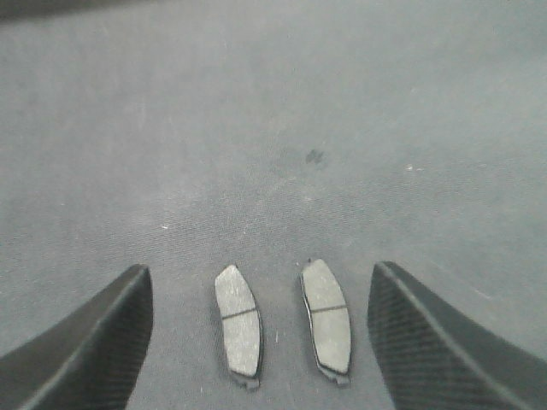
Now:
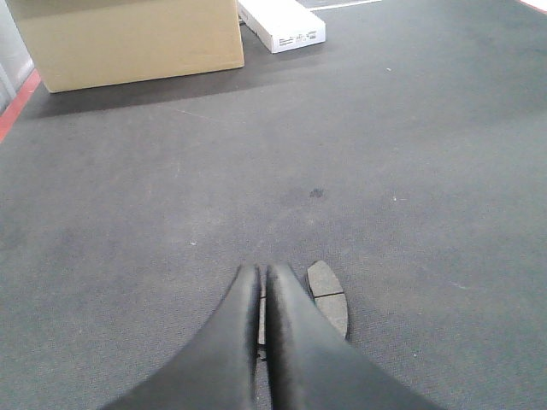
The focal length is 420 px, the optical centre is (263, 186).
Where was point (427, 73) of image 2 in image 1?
out of view
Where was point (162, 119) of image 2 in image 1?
[120, 34]
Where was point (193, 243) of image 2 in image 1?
[165, 227]
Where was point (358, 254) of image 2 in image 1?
[363, 248]
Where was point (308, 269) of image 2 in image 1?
[304, 271]
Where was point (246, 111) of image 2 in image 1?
[226, 25]
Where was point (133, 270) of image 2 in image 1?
[94, 262]
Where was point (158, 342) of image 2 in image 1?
hidden
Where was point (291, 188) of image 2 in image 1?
[284, 147]
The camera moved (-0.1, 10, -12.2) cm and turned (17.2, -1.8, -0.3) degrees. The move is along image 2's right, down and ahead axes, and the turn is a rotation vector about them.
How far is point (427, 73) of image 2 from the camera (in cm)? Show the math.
Match in image 1: out of view, so can't triangulate
Depth ~ 84.2 cm
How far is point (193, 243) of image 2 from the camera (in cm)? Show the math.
Match in image 1: (165, 227)
Lens distortion: small
Corrected for the turn = (165, 227) rotated by (-17.2, 1.8, 0.3) degrees = (171, 361)
Disparity in y = 361 - 243 = 118 px
Pixels from centre = 361 - 186 = 175 px
Depth = (focal length * move down - pixels from centre * move ahead) / disparity = (420 * 10 - 175 * (-12.2)) / 118 = (4200 - (-2135)) / 118 = 6335 / 118 = 53.7 cm
